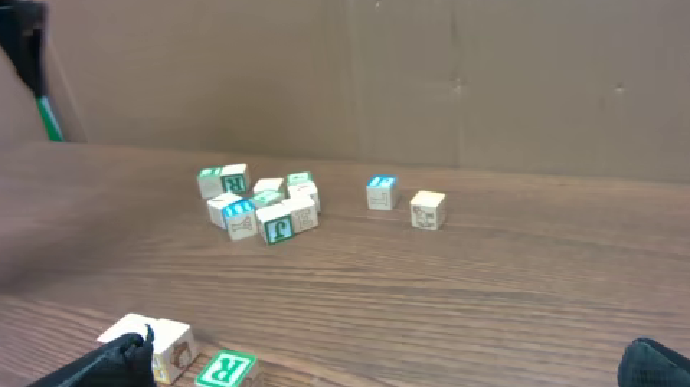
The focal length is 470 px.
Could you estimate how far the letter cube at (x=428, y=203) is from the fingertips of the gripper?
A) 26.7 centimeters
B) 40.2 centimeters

B)

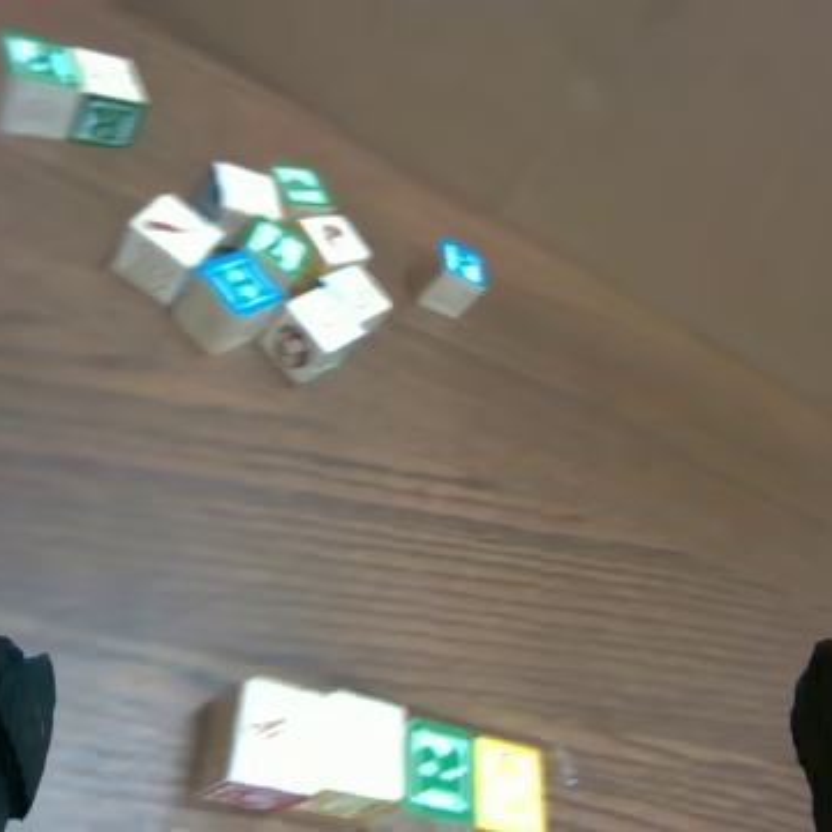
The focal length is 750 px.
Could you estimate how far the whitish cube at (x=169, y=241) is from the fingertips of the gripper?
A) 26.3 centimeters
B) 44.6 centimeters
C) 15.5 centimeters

A)

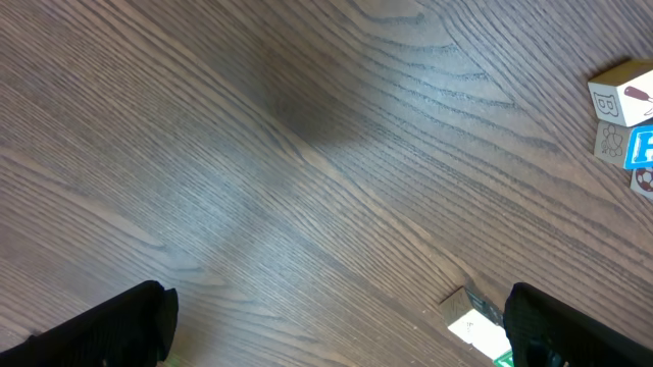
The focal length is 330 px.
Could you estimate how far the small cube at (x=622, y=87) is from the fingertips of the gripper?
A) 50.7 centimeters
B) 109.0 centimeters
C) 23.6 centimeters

C)

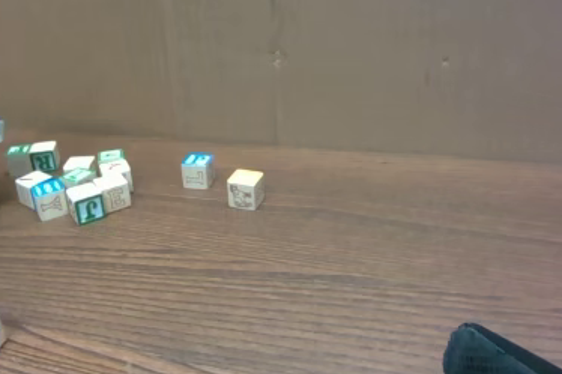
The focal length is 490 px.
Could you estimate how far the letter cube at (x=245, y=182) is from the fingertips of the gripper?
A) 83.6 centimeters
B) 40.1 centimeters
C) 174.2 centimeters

B)

